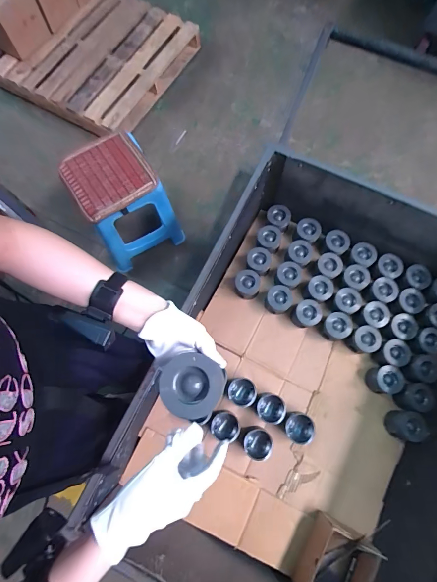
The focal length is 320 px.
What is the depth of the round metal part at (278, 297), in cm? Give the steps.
Edges: (278, 285), (278, 314)
Real size ≈ 10.2 cm
Size in pixels = 314 − 285 = 29 px
Distance from the camera = focal length × real size ÷ size in pixels = 320 × 10.2 ÷ 29 = 112.6 cm
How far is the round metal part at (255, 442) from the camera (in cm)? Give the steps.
Edges: (257, 427), (257, 461)
Real size ≈ 10.3 cm
Size in pixels = 461 − 427 = 34 px
Distance from the camera = focal length × real size ÷ size in pixels = 320 × 10.3 ÷ 34 = 96.9 cm
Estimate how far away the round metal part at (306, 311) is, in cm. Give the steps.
Edges: (291, 313), (322, 313)
Real size ≈ 10.7 cm
Size in pixels = 322 − 291 = 31 px
Distance from the camera = focal length × real size ÷ size in pixels = 320 × 10.7 ÷ 31 = 110.5 cm
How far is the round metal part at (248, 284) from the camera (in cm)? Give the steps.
Edges: (247, 269), (247, 299)
Real size ≈ 10.6 cm
Size in pixels = 299 − 269 = 30 px
Distance from the camera = focal length × real size ÷ size in pixels = 320 × 10.6 ÷ 30 = 113.1 cm
